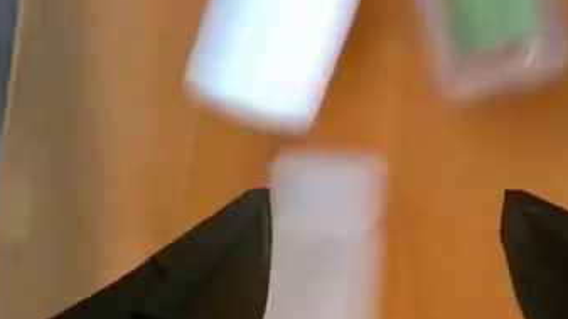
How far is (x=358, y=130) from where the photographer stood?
165 millimetres

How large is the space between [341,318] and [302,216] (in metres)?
0.031

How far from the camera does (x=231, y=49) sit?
14.3 cm

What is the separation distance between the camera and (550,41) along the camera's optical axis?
134 millimetres

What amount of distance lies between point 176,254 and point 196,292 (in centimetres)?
1.2

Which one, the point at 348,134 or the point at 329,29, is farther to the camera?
the point at 348,134

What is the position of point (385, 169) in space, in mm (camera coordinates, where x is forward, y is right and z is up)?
(161, 30, -3)

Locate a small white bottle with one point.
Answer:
(326, 267)

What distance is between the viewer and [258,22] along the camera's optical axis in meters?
0.140

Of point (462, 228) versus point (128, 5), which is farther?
point (128, 5)

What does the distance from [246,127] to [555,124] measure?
9.6 centimetres

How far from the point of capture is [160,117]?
0.663ft

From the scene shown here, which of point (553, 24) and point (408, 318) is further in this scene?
point (408, 318)

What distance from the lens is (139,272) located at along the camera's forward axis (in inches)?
2.95

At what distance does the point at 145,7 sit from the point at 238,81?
3.15 inches

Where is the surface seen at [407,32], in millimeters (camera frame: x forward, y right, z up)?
(156, 37, 37)

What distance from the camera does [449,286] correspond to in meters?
0.153

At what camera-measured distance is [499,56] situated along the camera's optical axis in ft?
0.394
